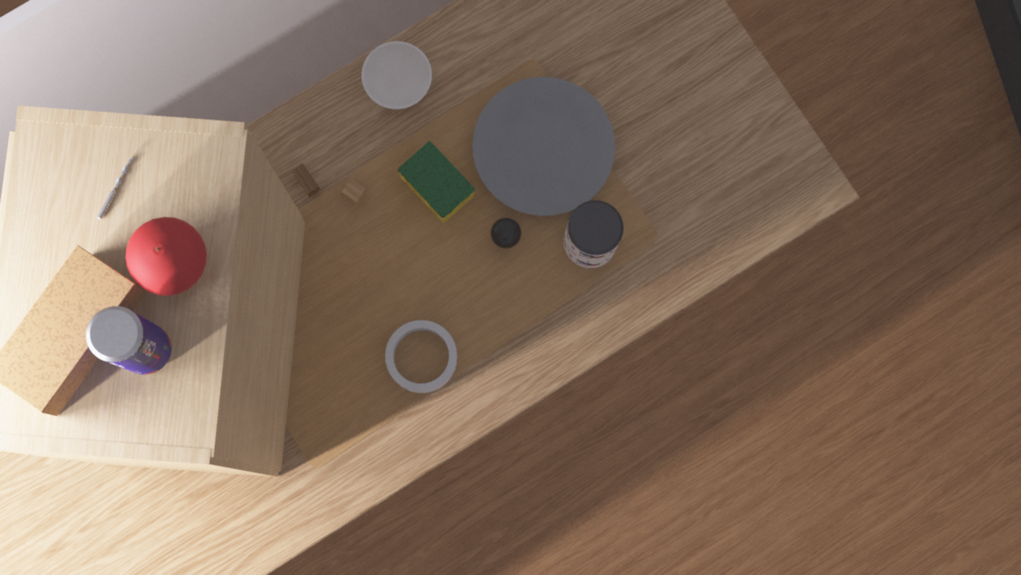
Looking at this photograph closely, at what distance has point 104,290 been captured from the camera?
1.449 m

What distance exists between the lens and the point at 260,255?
1.675 metres

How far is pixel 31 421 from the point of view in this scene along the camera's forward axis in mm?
1481

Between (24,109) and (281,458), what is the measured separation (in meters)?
0.631

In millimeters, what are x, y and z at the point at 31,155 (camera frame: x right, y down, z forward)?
(-502, -139, 1524)

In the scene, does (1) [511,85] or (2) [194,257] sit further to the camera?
(1) [511,85]

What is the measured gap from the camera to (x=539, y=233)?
202.4 centimetres

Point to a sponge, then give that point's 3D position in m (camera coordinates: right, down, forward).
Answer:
(436, 182), at (-0.102, -0.145, 1.995)

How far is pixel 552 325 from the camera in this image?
200.7 centimetres

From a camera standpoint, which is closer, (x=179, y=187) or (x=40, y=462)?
(x=179, y=187)

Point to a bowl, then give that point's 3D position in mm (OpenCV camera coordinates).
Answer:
[397, 75], at (-160, -300, 2055)

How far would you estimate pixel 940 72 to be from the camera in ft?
9.458

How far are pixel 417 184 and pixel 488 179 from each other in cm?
10.0

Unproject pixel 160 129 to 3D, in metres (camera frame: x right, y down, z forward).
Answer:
(-0.369, -0.166, 1.530)

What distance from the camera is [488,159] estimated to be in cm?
202.6

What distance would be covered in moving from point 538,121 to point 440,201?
18.5cm

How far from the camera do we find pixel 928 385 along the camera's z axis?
2786mm

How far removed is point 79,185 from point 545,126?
73.4 centimetres

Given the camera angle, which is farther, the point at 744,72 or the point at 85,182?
the point at 744,72
